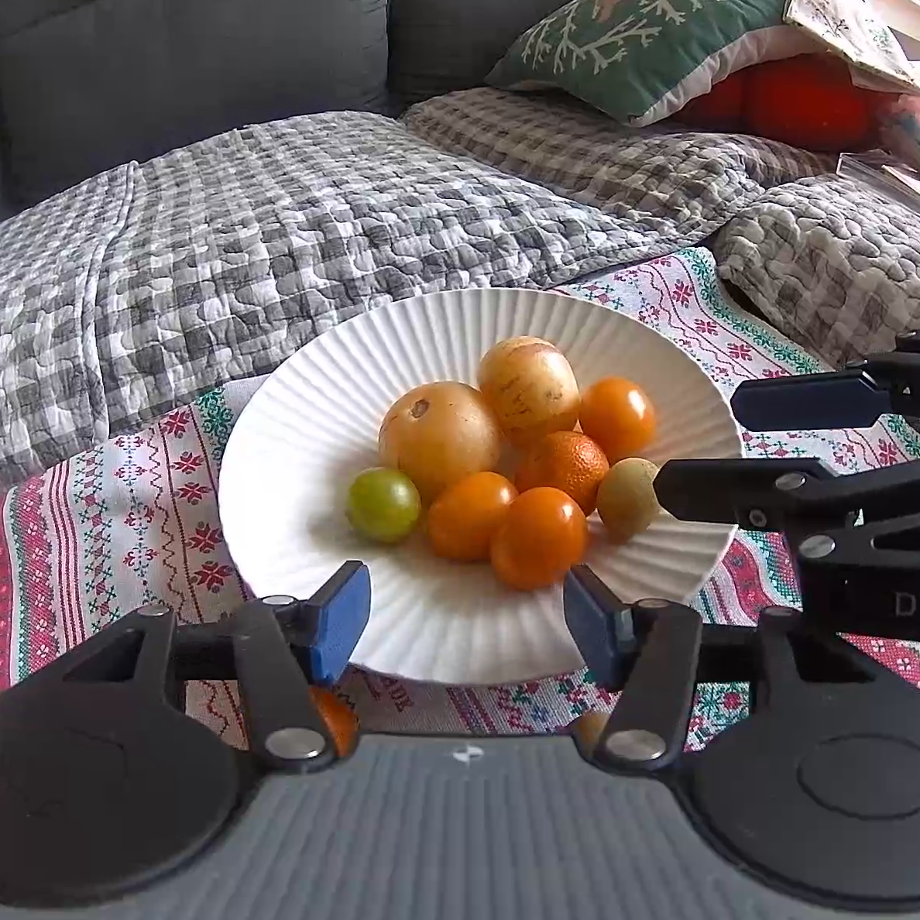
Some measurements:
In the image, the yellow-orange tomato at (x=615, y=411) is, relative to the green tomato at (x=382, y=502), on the right.
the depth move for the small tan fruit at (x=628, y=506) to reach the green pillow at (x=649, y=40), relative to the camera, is farther
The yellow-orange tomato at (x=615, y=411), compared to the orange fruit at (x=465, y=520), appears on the right side in the image.
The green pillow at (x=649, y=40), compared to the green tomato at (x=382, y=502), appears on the right side in the image.
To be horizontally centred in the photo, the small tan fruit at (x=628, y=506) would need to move left.
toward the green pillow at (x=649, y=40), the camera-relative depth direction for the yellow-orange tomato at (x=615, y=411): farther
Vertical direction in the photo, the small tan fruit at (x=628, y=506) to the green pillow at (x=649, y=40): up.
